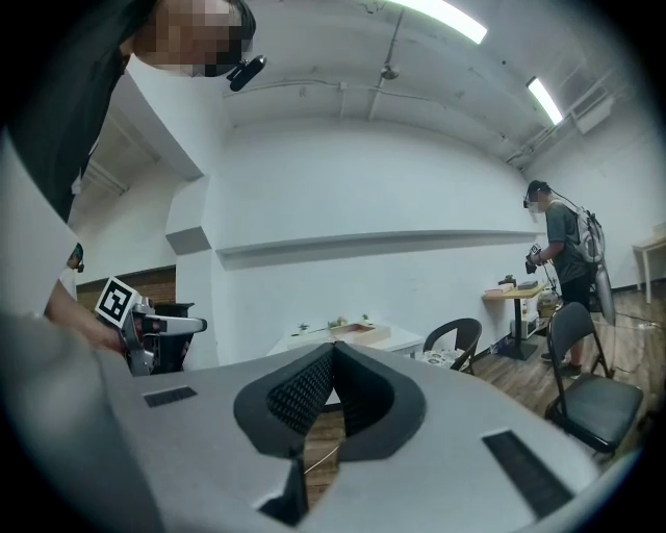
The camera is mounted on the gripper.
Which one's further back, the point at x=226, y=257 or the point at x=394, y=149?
the point at x=394, y=149

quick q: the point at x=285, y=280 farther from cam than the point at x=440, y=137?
no

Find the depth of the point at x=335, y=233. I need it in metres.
1.2 metres

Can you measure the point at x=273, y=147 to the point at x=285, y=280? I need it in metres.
1.4 metres

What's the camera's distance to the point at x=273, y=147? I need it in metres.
1.3 metres

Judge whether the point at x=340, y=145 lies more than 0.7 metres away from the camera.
yes

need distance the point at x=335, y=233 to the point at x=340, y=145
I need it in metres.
1.0 metres

